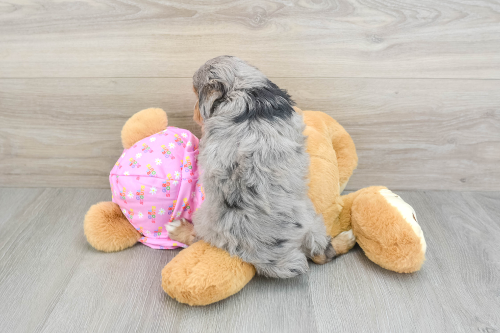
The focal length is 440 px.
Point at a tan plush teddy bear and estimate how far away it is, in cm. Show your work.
Pixel: (326, 187)
Edges: (86, 231), (410, 208)
Size in the image = sqrt((410 - 86)^2 + (231 - 208)^2) = 325 px
Physical size ≈ 38.0 cm
Distance from the camera = focal length * physical size / size in the image = 440 * 38.0 / 325 = 51.4 cm
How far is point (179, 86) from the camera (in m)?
0.60
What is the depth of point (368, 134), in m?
0.63
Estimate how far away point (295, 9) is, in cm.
55.6
